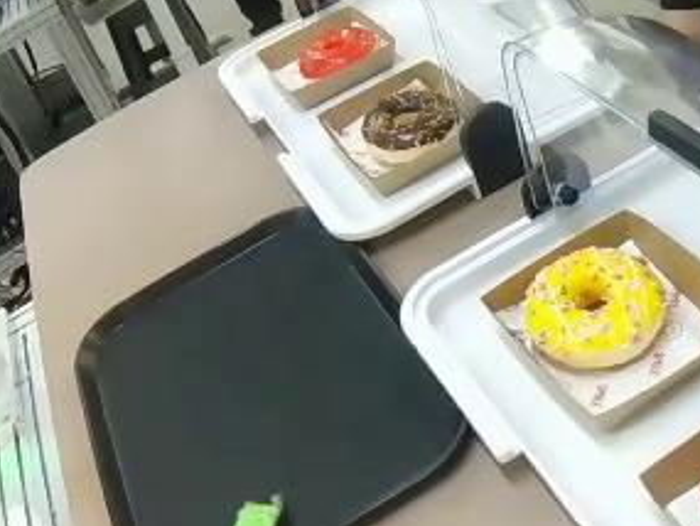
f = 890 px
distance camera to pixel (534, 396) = 559 mm
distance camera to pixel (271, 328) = 712 mm
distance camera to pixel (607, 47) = 502 mm
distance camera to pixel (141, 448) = 667 mm
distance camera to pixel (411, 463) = 563 mm
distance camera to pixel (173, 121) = 1049 mm
